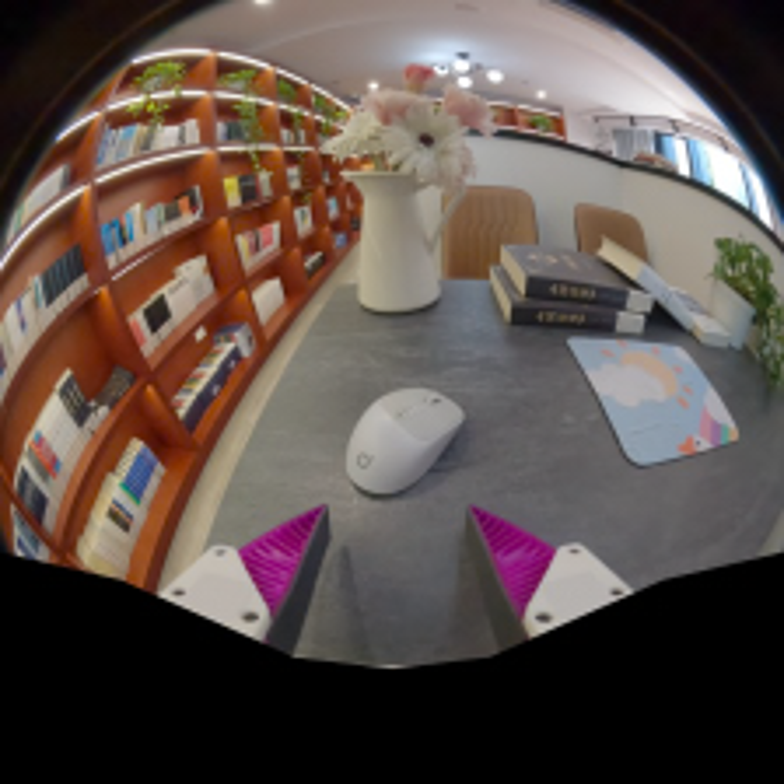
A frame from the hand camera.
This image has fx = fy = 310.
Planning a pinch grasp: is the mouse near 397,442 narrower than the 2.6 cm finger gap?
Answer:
No.
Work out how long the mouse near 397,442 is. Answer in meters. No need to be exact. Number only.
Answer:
0.09
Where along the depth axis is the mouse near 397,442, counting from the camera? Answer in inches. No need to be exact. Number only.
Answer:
8
